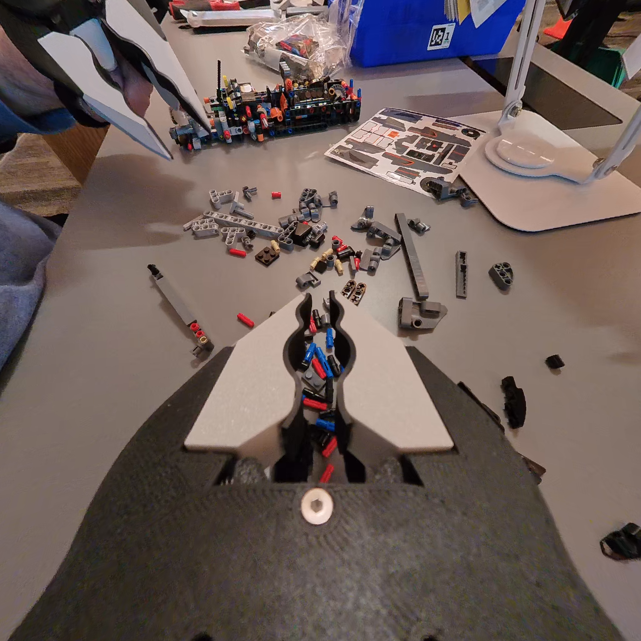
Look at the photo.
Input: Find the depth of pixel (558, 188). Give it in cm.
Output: 28.7 cm
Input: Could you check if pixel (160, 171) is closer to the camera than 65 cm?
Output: Yes
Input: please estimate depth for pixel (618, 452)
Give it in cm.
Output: 16.1 cm
